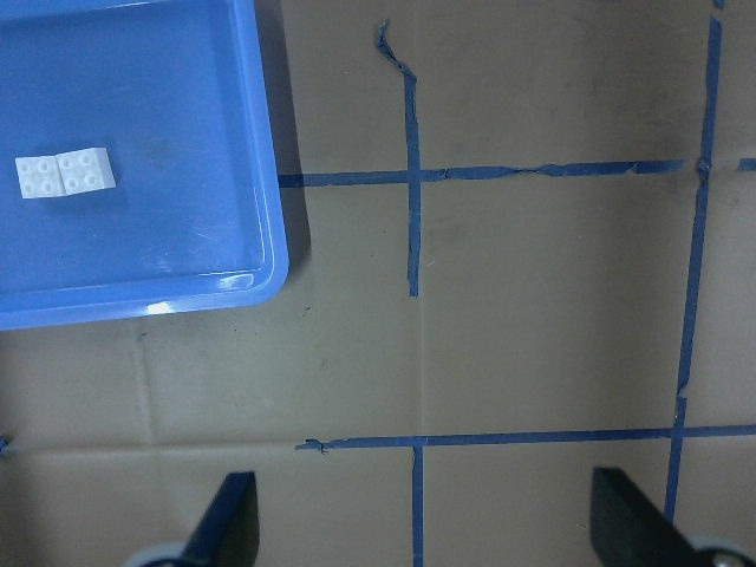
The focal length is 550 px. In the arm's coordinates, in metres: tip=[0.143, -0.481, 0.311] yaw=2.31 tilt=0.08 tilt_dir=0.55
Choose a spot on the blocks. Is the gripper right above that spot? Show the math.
Blocks: at (65, 174)
Going straight down, the gripper lands at: (400, 289)
Offset right in the image ≈ -0.265 m
Offset up in the image ≈ 0.101 m
Image right, in the arm's axes = (cos(yaw), sin(yaw)) = (cos(2.31), sin(2.31)) = (-0.674, 0.739)
Image up, in the arm's axes = (-sin(yaw), cos(yaw)) = (-0.739, -0.674)
Move = offset right * image right + offset up * image up = -0.265 * (-0.674, 0.739) + 0.101 * (-0.739, -0.674) = (0.104, -0.264) m
New position = tip + move = (0.143, -0.481) + (0.104, -0.264) = (0.247, -0.745) m
Distance to move = sqrt(0.104^2 + (-0.264)^2) = 0.284 m
Lined up (within 0.02 m)? 0.284 >= 0.02, so no
